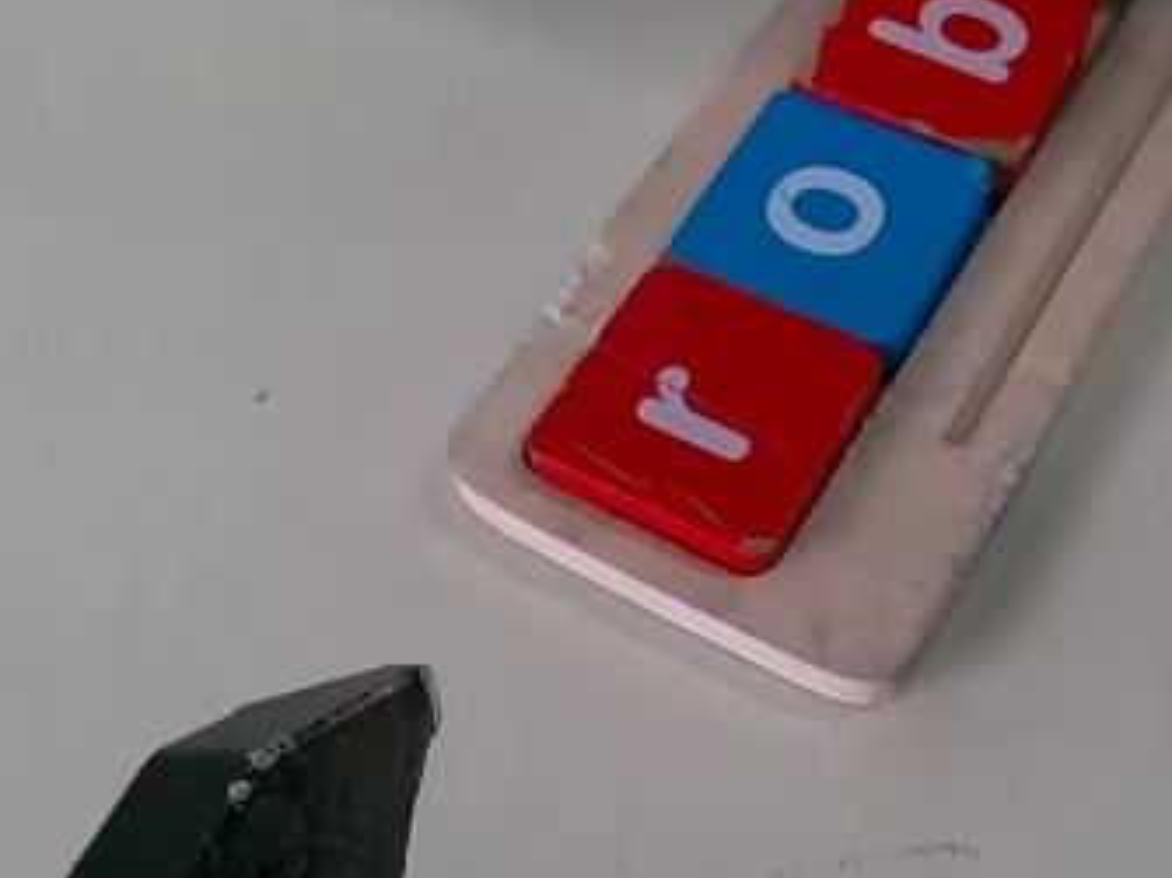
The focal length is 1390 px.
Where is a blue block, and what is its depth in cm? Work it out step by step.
Pixel: (834, 215)
Endpoints: (729, 159), (954, 273)
Span in pixels = √((954 - 729)² + (273 - 159)²) = 252 px
Actual span ≈ 3.2 cm
Depth = focal length · actual span / span in pixels = 1390 · 3.2 / 252 = 17.7 cm
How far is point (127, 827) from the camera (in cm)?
7.0
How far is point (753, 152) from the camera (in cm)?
17.3
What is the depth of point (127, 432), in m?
0.167
